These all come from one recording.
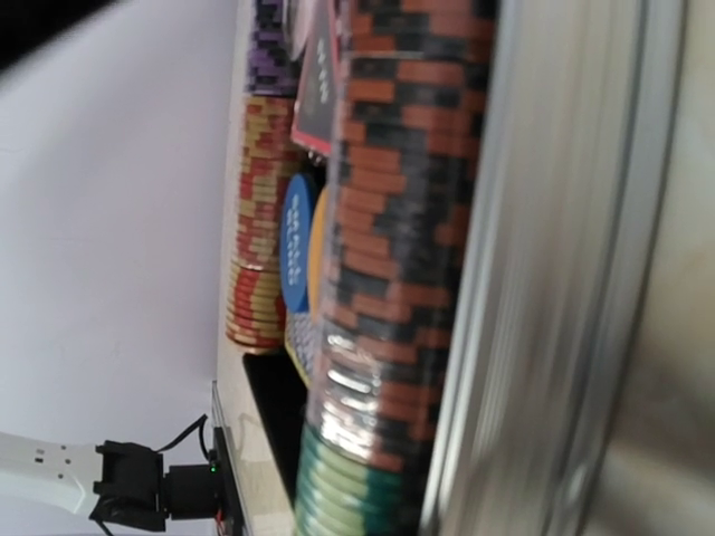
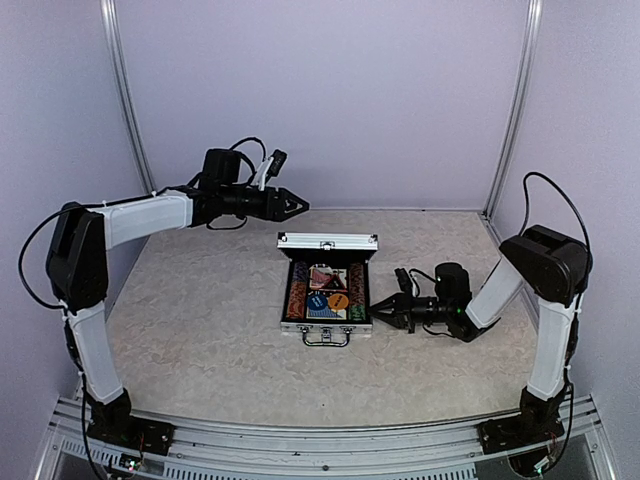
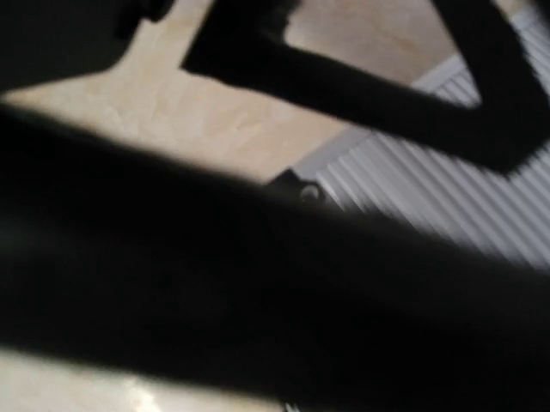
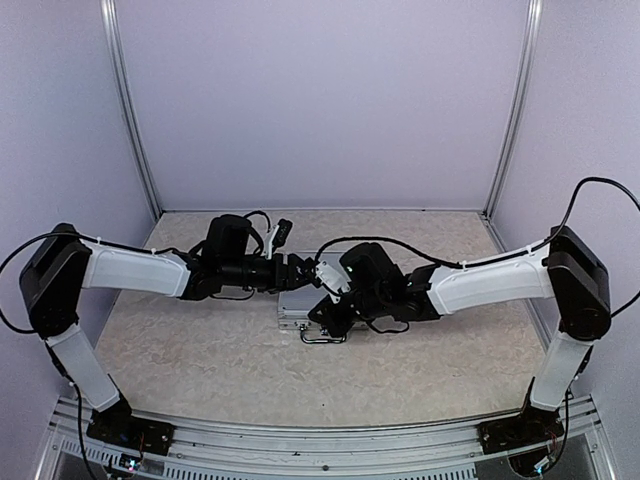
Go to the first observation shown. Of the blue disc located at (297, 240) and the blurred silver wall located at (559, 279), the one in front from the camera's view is the blurred silver wall.
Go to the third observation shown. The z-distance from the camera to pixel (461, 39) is 79 mm.
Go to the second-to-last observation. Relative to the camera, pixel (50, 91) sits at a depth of 292 mm.
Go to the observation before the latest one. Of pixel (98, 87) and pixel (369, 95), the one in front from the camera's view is pixel (369, 95).
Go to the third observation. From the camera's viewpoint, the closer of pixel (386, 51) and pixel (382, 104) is pixel (382, 104).
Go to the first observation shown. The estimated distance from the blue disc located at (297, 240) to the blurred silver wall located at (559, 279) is 118 mm.
